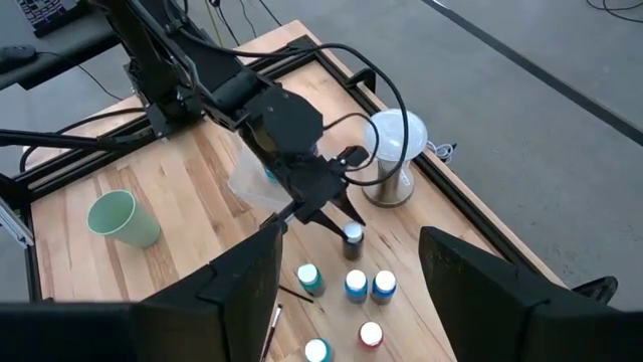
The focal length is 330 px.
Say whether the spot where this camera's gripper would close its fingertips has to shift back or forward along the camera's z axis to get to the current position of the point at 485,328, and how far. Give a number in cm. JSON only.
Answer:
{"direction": "back", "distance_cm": 3.9}

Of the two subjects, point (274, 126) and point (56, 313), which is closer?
point (56, 313)

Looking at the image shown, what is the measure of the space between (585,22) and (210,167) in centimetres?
256.4

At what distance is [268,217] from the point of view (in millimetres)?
595

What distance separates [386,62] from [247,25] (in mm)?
955

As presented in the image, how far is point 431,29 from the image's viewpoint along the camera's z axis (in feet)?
7.187

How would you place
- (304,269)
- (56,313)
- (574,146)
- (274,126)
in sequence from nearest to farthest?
(56,313) < (274,126) < (304,269) < (574,146)

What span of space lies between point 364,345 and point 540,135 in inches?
66.96

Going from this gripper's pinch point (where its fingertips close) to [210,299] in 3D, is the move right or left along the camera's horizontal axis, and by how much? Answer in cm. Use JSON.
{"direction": "left", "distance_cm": 3.1}

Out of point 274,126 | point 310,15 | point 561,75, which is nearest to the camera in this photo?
point 274,126

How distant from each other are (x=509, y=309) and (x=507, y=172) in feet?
5.742

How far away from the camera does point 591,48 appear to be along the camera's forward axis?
1948mm

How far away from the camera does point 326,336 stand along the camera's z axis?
1.672 ft

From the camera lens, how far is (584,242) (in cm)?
137.2

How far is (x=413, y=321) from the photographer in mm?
508

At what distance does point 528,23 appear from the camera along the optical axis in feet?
6.954

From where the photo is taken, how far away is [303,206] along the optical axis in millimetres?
422

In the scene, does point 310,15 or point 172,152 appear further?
point 310,15

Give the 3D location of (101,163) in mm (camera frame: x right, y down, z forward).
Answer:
(-497, -43, 727)

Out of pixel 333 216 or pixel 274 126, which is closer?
pixel 274 126

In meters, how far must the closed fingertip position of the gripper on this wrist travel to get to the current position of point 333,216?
0.502

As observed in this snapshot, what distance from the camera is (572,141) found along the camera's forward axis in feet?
5.358

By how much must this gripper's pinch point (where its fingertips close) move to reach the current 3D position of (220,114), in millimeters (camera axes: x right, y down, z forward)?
(-125, -95, 255)

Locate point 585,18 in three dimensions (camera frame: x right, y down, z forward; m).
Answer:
(1.700, -1.059, 2.086)

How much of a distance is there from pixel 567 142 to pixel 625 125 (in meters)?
0.324

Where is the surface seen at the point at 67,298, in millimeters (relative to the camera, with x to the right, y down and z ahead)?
(-463, 210, 585)

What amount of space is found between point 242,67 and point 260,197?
0.309 m
